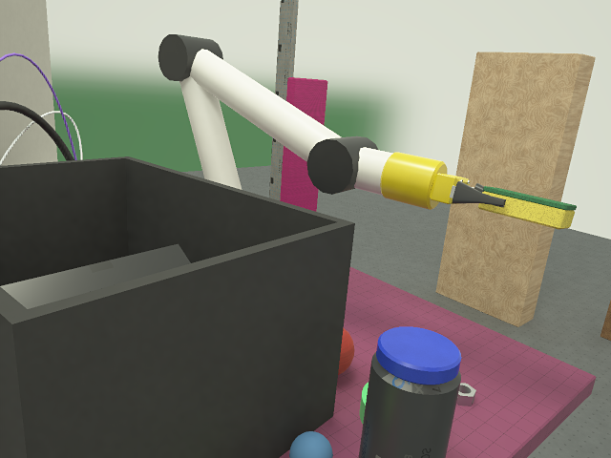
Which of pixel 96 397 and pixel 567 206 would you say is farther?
pixel 567 206

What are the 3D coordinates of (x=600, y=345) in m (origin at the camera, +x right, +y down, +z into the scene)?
(1.395, 0.552, 2.307)

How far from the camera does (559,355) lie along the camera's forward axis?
7.188 feet

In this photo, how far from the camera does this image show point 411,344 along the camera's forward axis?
39.0 centimetres

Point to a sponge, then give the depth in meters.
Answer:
(531, 208), 0.541 meters

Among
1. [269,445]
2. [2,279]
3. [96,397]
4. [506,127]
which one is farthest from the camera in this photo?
[506,127]

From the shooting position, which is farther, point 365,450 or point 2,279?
point 2,279

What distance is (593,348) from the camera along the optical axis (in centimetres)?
227.4

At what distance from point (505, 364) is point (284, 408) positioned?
35.9cm

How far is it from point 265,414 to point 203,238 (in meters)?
0.249

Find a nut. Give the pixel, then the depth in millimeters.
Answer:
(466, 395), 564 millimeters

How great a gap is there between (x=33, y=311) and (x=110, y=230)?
0.466 meters

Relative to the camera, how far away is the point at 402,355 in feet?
1.225

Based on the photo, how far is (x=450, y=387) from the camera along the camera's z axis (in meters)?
0.369

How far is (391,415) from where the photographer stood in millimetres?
375

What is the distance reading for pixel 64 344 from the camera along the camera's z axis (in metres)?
0.268

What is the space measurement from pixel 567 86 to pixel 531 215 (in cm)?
188.2

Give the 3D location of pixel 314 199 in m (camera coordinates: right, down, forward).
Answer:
(0.031, -0.101, 1.687)

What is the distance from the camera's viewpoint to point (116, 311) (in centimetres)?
28.9
